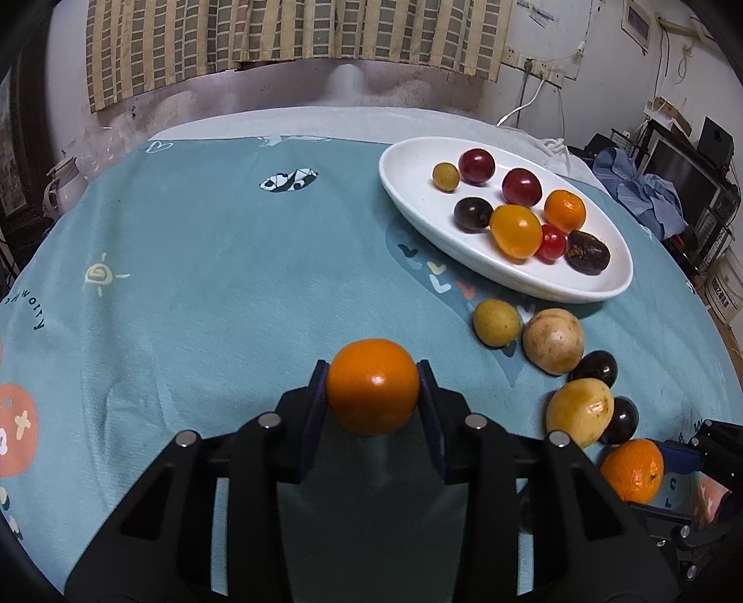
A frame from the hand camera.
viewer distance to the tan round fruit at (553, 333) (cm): 12.9
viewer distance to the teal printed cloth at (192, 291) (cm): 15.1
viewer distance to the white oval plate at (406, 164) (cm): 25.3
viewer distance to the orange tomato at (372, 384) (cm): 9.6
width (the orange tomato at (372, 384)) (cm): 3.5
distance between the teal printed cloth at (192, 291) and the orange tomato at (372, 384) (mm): 128
